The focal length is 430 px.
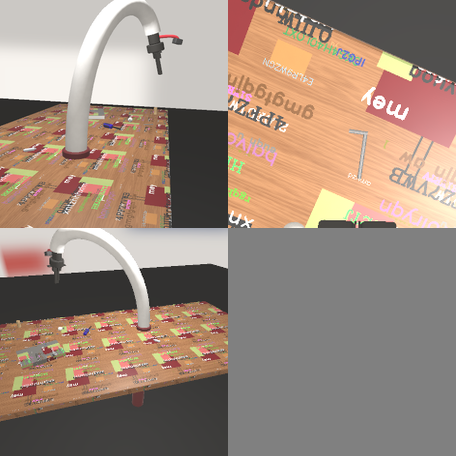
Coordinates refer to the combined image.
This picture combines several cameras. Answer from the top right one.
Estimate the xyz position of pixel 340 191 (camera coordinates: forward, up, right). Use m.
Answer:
(0.411, -0.075, -0.001)

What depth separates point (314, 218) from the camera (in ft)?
1.372

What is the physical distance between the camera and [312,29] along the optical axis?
0.385 metres

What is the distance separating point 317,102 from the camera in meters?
0.397

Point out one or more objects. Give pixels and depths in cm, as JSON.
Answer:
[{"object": "hex key", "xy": [362, 149], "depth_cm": 39.7}]

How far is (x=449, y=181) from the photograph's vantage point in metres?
0.398

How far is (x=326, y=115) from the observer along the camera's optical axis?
398mm

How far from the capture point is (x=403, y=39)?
102.7cm

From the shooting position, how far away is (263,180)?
41.6 cm

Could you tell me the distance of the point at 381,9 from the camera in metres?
1.019

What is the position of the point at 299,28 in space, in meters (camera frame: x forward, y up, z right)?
(0.386, 0.077, -0.038)
